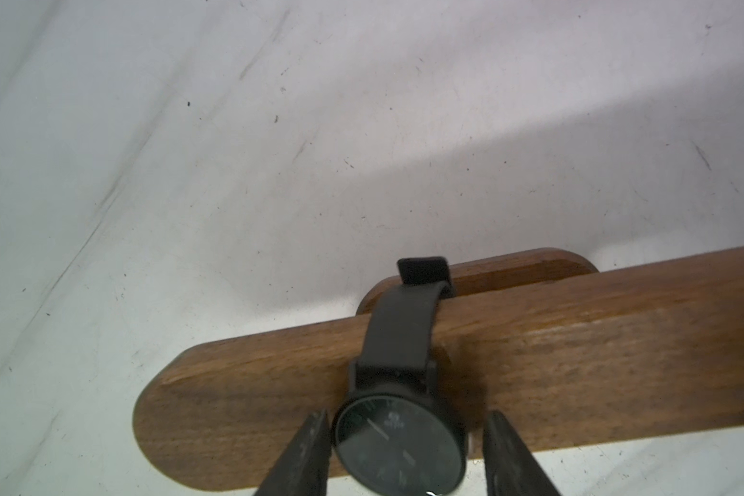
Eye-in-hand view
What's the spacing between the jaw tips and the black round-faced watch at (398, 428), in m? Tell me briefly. 0.009 m, roughly.
